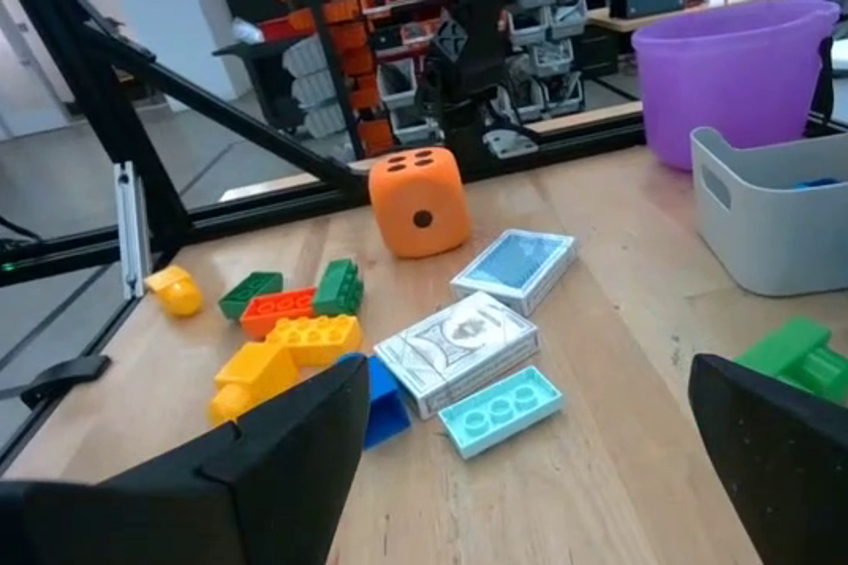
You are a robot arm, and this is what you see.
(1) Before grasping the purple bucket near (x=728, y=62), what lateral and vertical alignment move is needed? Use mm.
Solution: right by 203mm, up by 83mm
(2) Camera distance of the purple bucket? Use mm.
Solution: approximately 440mm
